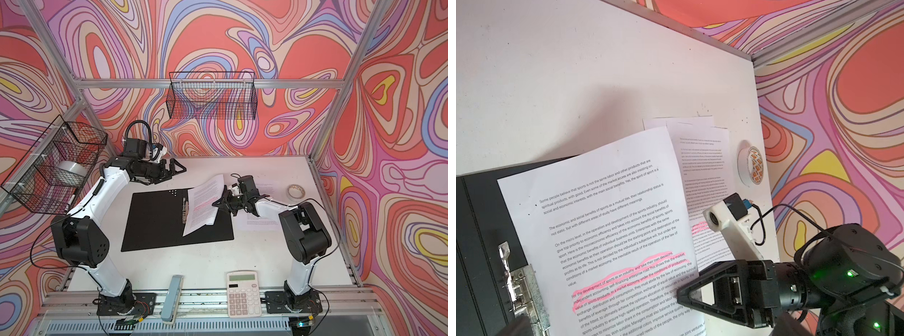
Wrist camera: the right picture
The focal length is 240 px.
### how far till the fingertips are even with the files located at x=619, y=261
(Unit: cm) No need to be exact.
15

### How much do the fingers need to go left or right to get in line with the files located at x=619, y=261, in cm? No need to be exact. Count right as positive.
-3

